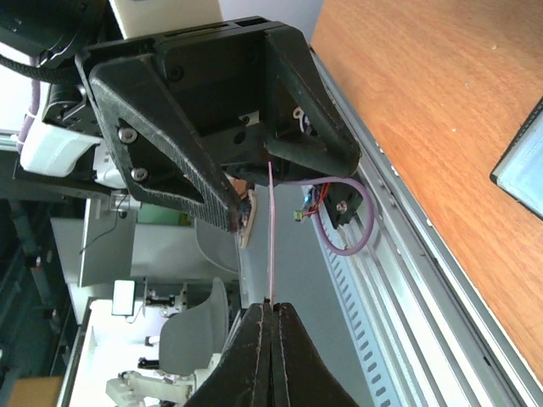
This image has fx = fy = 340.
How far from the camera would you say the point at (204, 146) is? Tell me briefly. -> Looking through the camera, the point at (204, 146) is about 4.8 inches away.
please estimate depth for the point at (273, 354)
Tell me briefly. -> The range from the camera to the point at (273, 354) is 2.7 inches.
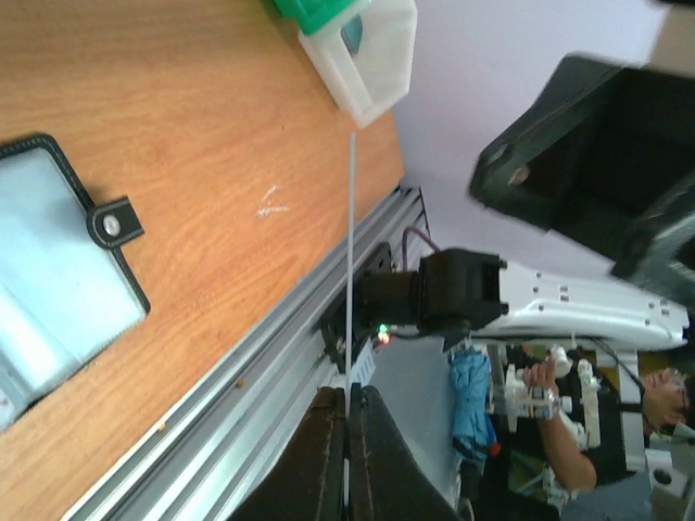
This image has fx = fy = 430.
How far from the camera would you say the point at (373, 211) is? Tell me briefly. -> Looking through the camera, the point at (373, 211) is about 22.4 inches away.
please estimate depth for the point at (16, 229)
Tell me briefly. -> The range from the camera to the point at (16, 229) is 7.0 inches.
